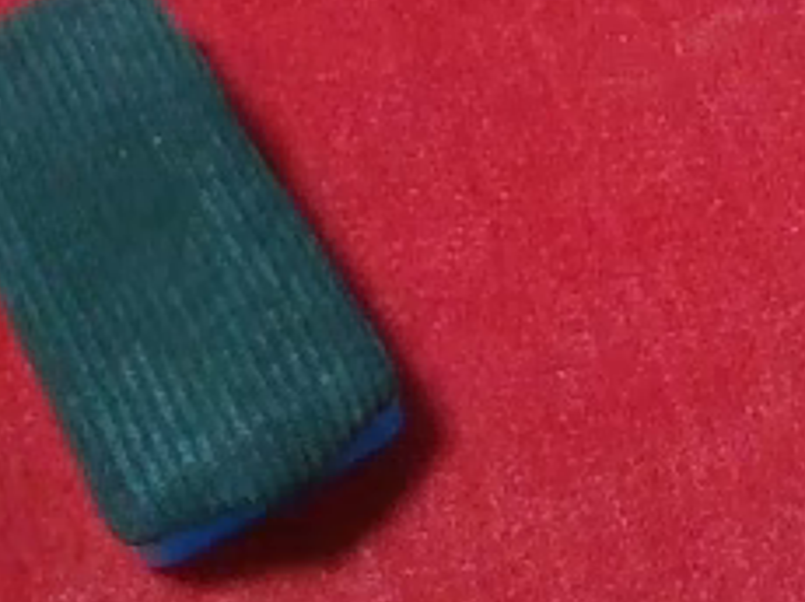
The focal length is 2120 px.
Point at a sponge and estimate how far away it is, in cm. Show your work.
Position in the image: (152, 260)
Endpoints: (18, 334), (281, 182)
Span in the image = sqrt((281 - 18)^2 + (334 - 182)^2) = 304 px
Actual span: about 5.4 cm
Distance = focal length * actual span / span in the image = 2120 * 5.4 / 304 = 37.7 cm
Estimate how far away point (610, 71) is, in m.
0.436
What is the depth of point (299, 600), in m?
0.377
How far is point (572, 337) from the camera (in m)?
0.403
